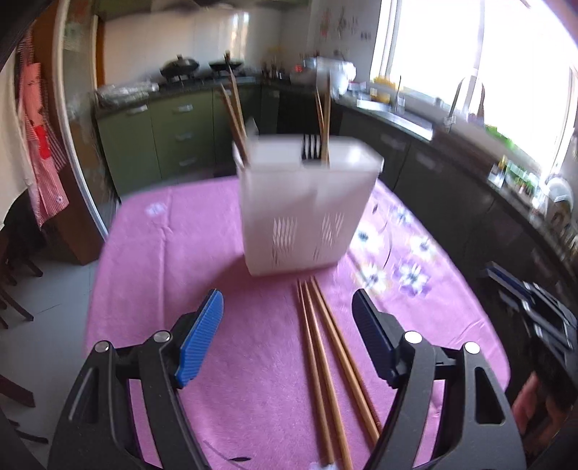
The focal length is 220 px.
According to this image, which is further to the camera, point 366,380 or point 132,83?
point 132,83

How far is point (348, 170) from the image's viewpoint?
0.636 ft

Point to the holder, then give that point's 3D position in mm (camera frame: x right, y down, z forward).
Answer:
(303,209), at (17, -27, 219)

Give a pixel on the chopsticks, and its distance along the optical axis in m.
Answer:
(325, 361), 0.210 m

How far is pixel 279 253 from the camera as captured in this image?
261 millimetres

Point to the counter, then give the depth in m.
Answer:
[415, 128], 0.788 m

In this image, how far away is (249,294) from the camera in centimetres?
26.6

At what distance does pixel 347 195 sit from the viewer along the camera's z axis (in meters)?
0.218

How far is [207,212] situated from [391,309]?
1.076ft

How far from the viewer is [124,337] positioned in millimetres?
196

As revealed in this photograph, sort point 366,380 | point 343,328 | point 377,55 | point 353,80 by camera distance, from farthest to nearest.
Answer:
1. point 353,80
2. point 377,55
3. point 343,328
4. point 366,380

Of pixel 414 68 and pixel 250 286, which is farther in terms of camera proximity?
pixel 414 68

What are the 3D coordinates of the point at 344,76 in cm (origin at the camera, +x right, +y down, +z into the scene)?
(35.1, -97.1, 105.2)

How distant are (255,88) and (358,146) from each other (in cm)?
164.0

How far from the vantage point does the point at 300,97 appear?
3.851 ft

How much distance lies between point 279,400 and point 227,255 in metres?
0.203

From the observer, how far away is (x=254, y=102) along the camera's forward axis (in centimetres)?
153.2

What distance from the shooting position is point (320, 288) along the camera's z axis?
0.282 meters

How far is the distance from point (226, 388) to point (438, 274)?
1.173 feet

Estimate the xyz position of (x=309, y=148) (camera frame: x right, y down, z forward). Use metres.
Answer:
(0.024, -0.098, 0.230)
